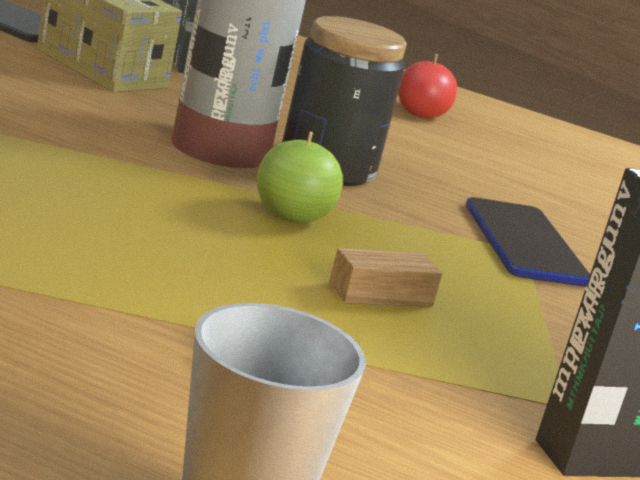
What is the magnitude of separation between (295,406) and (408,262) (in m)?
0.382

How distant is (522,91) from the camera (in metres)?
4.456

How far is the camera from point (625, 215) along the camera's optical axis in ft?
2.469

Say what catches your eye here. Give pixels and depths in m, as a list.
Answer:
- block [385,277]: 0.945 m
- jar [347,93]: 1.124 m

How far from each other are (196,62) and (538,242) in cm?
32.1

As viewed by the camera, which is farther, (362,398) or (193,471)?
(362,398)

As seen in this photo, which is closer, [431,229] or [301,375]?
[301,375]

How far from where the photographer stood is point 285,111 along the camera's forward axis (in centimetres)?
132.3

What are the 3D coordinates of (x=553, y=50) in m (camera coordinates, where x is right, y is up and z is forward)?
(0.851, 0.691, 4.919)

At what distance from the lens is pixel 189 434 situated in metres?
0.628

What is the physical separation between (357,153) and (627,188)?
0.422 meters

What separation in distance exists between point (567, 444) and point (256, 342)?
229mm

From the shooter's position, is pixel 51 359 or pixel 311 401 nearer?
pixel 311 401

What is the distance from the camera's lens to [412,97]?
1.382 meters

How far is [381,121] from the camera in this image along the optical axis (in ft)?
3.769

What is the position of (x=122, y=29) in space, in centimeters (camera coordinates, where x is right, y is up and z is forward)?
(-18.1, 19.3, 123.4)

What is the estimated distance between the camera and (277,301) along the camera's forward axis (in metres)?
0.922

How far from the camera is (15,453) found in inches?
27.14
